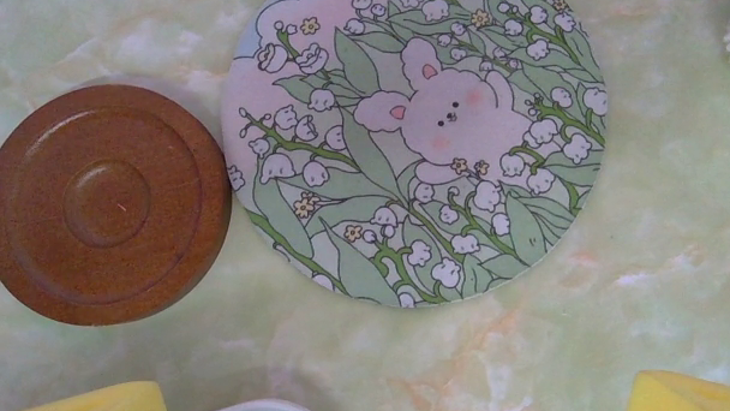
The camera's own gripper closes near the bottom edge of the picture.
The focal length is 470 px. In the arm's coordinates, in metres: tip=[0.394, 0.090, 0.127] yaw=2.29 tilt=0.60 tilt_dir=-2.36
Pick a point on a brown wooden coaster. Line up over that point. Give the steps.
Brown wooden coaster: at (109, 203)
Spot straight below the gripper: (406, 341)
Error right in the image: about -0.132 m
Error up in the image: about 0.063 m
Image right, in the arm's axes = (cos(yaw), sin(yaw)) = (cos(2.29), sin(2.29)) = (-0.659, 0.752)
Image up, in the arm's axes = (-sin(yaw), cos(yaw)) = (-0.752, -0.659)
Move = error right * image right + error up * image up = -0.132 * (-0.659, 0.752) + 0.063 * (-0.752, -0.659) = (0.040, -0.141) m
New position = tip + move = (0.394, 0.090) + (0.040, -0.141) = (0.434, -0.051) m
Length of the move = sqrt(0.040^2 + (-0.141)^2) = 0.147 m
Lined up to begin with (within 0.02 m)? 0.147 >= 0.02, so no
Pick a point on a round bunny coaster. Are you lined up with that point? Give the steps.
Round bunny coaster: at (414, 120)
Spot straight below the gripper: (406, 341)
Error right in the image: about 0.007 m
Error up in the image: about 0.099 m
Image right, in the arm's axes = (cos(yaw), sin(yaw)) = (cos(2.29), sin(2.29)) = (-0.659, 0.752)
Image up, in the arm's axes = (-sin(yaw), cos(yaw)) = (-0.752, -0.659)
Move = error right * image right + error up * image up = 0.007 * (-0.659, 0.752) + 0.099 * (-0.752, -0.659) = (-0.079, -0.060) m
New position = tip + move = (0.394, 0.090) + (-0.079, -0.060) = (0.315, 0.030) m
Length of the move = sqrt((-0.079)^2 + (-0.060)^2) = 0.099 m
Lined up (within 0.02 m)? 0.099 >= 0.02, so no
